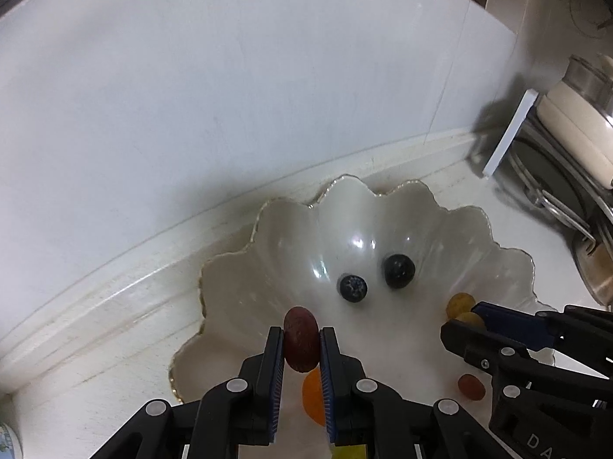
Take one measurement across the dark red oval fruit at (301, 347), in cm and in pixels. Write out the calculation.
Physical span ≈ 3.1 cm
Edges: (301, 306), (301, 372)
Apparent span = 372 - 306 = 66 px
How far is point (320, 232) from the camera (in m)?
0.20
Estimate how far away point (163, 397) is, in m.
0.17
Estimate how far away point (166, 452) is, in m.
0.05
